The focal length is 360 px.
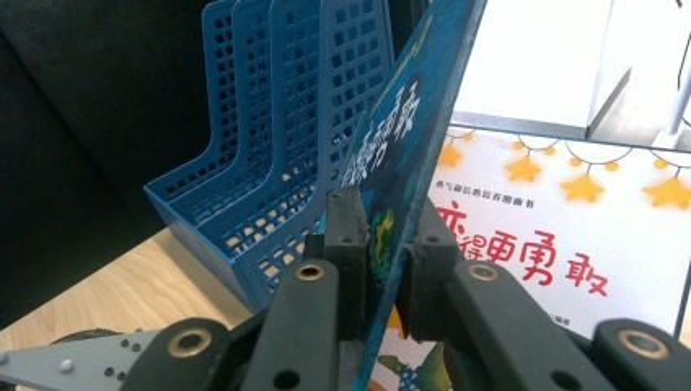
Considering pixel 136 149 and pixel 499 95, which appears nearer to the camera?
pixel 136 149

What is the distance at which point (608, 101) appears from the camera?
1758mm

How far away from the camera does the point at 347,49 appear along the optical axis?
345 mm

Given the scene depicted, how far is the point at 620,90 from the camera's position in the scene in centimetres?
184.1

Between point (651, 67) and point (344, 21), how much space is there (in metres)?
2.45

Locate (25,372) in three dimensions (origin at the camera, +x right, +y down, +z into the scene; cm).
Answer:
(-15.3, 8.5, 17.0)

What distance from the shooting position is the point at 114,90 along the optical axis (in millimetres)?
1056

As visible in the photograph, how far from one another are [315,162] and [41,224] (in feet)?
3.22

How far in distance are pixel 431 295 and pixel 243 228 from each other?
37.0 cm

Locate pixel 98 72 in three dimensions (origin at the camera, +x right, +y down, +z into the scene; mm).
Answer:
(-712, -355, 1017)

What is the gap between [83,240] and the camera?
3.560 feet

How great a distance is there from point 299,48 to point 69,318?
0.43 m

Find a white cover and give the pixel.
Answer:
(553, 245)

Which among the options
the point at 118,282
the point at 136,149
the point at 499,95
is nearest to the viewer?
the point at 118,282

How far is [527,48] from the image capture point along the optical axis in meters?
1.77

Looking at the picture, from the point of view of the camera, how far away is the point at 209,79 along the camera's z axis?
0.50 m

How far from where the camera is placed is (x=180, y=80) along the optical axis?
1.17 metres

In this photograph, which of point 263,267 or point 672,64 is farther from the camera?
point 672,64

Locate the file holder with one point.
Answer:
[269, 163]
